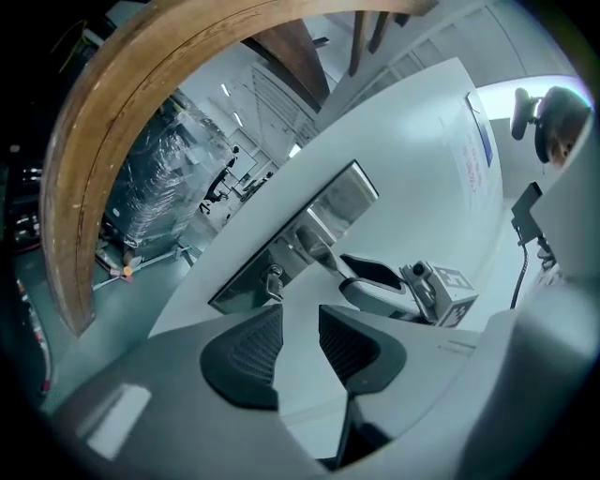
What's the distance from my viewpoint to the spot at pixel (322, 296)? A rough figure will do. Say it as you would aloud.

Twenty-four centimetres.

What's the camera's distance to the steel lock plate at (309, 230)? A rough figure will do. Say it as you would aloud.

Nineteen centimetres.

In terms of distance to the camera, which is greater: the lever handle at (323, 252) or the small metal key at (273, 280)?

The small metal key.

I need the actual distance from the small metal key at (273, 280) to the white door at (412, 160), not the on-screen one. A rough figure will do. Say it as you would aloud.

Thirty-two centimetres.

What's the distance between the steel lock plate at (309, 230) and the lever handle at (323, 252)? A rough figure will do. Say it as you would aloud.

Four centimetres.

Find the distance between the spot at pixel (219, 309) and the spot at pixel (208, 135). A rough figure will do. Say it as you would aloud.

Seventy-seven centimetres.

